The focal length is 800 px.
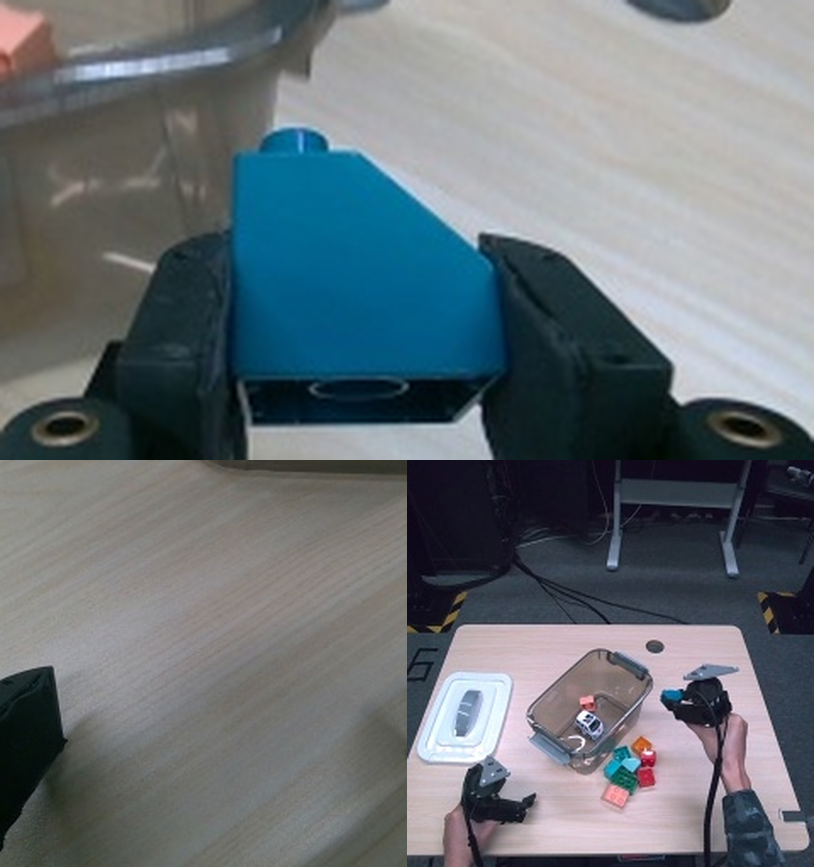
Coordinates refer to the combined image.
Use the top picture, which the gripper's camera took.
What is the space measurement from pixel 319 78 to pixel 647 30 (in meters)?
0.135

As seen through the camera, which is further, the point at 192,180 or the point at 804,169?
the point at 804,169

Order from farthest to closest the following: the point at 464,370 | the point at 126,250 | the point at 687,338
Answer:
the point at 687,338 > the point at 126,250 > the point at 464,370

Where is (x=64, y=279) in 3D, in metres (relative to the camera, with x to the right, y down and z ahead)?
(-0.083, 0.012, 0.182)

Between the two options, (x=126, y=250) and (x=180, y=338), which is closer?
(x=180, y=338)

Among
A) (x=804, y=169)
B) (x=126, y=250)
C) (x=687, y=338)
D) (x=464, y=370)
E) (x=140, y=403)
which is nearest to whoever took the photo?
(x=140, y=403)

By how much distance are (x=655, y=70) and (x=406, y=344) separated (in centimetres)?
26.3

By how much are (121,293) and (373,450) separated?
0.085m

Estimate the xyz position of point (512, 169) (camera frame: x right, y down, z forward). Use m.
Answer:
(0.036, -0.021, 0.290)

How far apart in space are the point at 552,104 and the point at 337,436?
15.3cm

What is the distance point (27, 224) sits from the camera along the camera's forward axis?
6.18 inches

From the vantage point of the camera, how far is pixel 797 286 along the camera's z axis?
278 millimetres

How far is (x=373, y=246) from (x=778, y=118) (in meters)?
0.266

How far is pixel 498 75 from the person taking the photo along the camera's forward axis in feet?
1.030

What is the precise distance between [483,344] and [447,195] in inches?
7.49

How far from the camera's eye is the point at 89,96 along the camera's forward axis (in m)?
0.121

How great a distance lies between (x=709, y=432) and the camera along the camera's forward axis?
0.235 ft

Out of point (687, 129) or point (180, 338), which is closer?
point (180, 338)

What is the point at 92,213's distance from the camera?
0.541ft

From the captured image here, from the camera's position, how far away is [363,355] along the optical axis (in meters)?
0.089

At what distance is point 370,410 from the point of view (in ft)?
0.320

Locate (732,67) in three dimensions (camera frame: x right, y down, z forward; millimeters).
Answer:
(124, -63, 330)

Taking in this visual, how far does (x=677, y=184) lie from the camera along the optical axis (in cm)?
29.5
